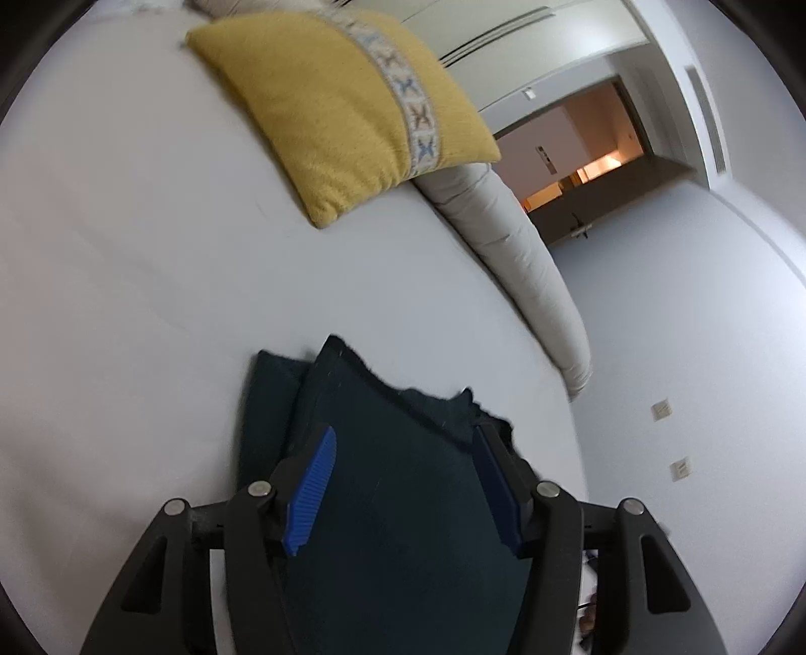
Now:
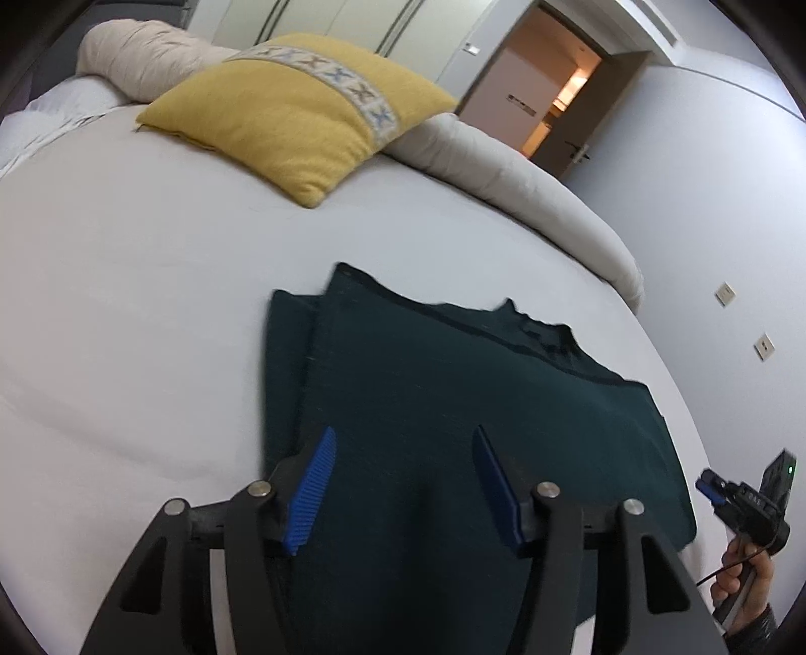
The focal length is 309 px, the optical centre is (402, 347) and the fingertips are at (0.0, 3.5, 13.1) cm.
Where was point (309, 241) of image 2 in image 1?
[306, 272]
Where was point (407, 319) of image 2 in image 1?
[379, 407]
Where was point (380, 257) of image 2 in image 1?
[368, 318]
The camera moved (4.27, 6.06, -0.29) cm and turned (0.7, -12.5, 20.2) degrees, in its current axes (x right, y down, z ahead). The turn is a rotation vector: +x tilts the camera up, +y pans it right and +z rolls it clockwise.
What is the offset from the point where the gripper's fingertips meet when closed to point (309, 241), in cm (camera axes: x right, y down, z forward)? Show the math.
Match in image 1: (306, 272)
Lens distortion: too large to triangulate
Estimated depth ≈ 25.1 cm
Right of the camera ≈ -8.2 cm
Down from the camera ≈ -9.3 cm
Offset = (right, down, depth) − fingertips = (-8.2, -9.3, 25.1) − (0.0, 3.5, 13.1) = (-8.2, -12.8, 12.0) cm
Is that point where the fingertips would close? no
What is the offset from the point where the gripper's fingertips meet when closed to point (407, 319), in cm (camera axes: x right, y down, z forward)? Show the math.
Match in image 1: (379, 407)
Lens distortion: small
With the camera's turn undone = (379, 407) rotated by (-0.7, 12.5, -20.2) degrees = (469, 404)
Parallax in y = 404 − 319 = 85 px
Pixels from centre = 404 − 347 = 57 px
Depth = (focal length × move down − pixels from centre × move ahead) ÷ parallax = (309 × 6.06 − 57 × (-0.29)) ÷ 85 = (1872.54 − (-16.53)) ÷ 85 = 1889.07 ÷ 85 = 22.2 cm
Right of the camera = (x − centre x) × depth ÷ focal length = (407 − 402) × 22.2 ÷ 309 = 0.4 cm
Down from the camera = (y − centre y) × depth ÷ focal length = (319 − 347) × 22.2 ÷ 309 = -2.0 cm
Offset = (right, down, depth) − fingertips = (0.4, -2.0, 22.2) − (0.0, 3.5, 13.1) = (0.4, -5.5, 9.1) cm
Is that point where the fingertips would close? no
